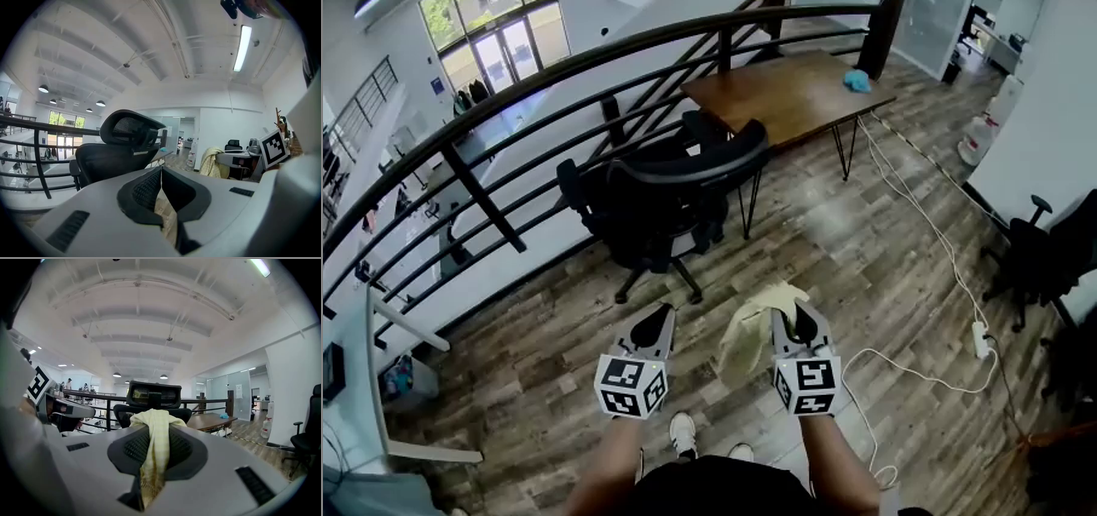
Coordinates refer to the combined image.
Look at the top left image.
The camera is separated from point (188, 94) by 2.55 metres.
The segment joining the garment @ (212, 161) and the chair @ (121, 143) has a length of 0.33 metres.
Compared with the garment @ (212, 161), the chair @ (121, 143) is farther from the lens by 0.14 metres.
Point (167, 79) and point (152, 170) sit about 3.74 metres from each other.
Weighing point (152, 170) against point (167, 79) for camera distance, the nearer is point (152, 170).
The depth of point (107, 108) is 5.24 metres.
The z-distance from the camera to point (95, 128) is 4.35 metres.
